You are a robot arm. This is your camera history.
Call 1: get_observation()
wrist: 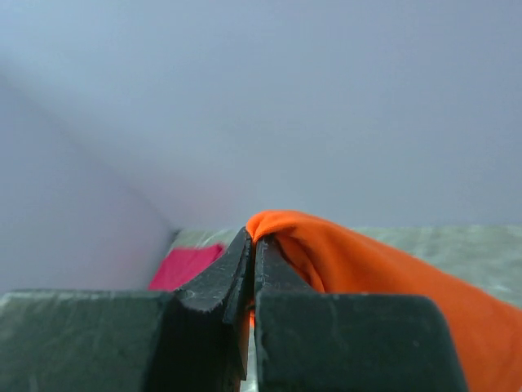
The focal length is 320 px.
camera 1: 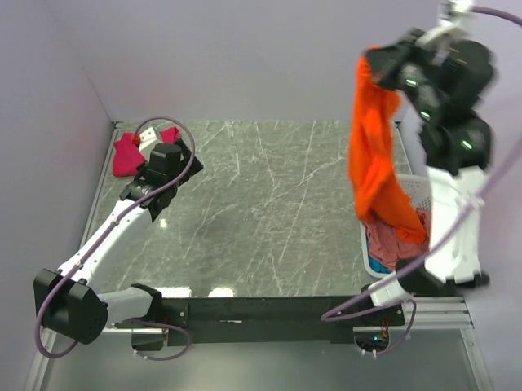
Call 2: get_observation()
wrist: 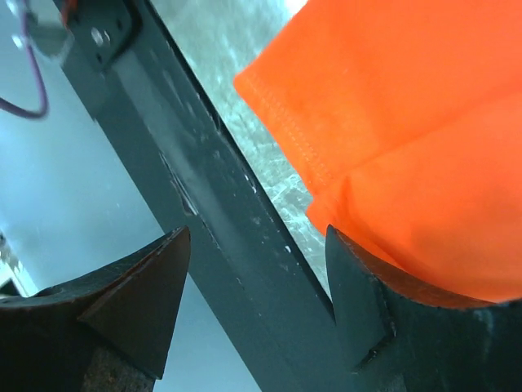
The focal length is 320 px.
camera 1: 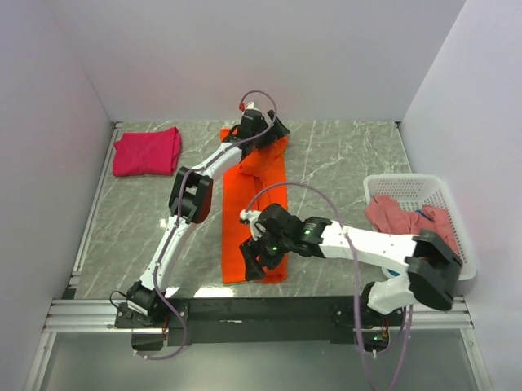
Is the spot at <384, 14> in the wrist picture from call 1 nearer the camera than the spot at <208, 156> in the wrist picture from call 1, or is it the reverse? The spot at <384, 14> in the wrist picture from call 1.
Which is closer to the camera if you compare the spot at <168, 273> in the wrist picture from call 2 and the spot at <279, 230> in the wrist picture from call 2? The spot at <168, 273> in the wrist picture from call 2.
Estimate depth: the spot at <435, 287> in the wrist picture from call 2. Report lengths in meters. 0.081 metres.
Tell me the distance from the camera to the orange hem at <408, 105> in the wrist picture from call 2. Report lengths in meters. 0.174 metres.
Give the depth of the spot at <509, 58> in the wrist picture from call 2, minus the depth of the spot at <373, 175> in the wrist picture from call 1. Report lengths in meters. -0.510 metres.
